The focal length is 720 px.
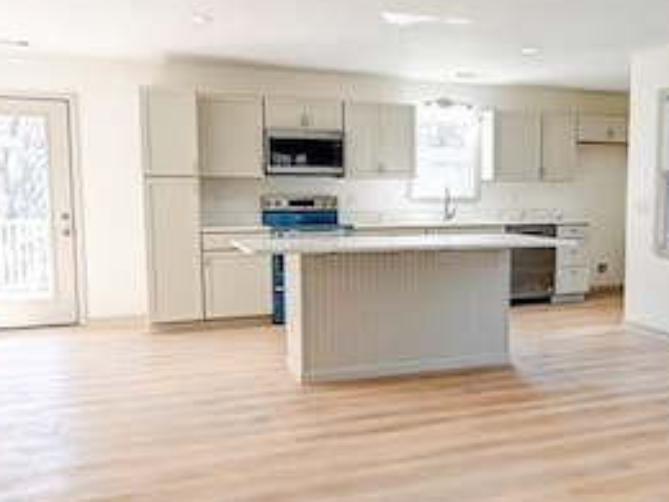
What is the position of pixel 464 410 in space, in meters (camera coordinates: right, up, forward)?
(0.75, -0.90, 3.97)

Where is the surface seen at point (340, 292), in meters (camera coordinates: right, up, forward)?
(0.08, -0.27, 4.70)

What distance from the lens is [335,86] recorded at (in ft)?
23.6

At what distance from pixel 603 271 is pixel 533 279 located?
1.31m

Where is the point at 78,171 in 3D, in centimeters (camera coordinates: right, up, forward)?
(-214, 69, 679)

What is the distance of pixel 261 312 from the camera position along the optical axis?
677 cm

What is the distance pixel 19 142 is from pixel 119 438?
3.77m

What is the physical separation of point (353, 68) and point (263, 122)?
98 cm

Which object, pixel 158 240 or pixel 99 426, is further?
pixel 158 240

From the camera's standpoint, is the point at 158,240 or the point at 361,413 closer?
the point at 361,413

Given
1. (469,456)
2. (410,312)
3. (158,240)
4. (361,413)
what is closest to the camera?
(469,456)

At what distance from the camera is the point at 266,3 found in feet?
14.8

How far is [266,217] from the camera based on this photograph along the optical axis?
6.92 m

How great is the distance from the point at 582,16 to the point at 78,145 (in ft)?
14.5

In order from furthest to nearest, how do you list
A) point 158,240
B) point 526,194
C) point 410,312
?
point 526,194 → point 158,240 → point 410,312

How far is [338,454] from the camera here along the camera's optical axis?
135 inches

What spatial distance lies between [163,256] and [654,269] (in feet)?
13.6

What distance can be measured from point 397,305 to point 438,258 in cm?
42

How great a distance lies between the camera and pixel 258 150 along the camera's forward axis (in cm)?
677

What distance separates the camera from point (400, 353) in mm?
4805

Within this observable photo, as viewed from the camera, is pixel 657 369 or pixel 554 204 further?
pixel 554 204

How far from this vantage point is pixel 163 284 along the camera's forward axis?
6.53 m

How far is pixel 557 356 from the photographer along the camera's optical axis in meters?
5.09
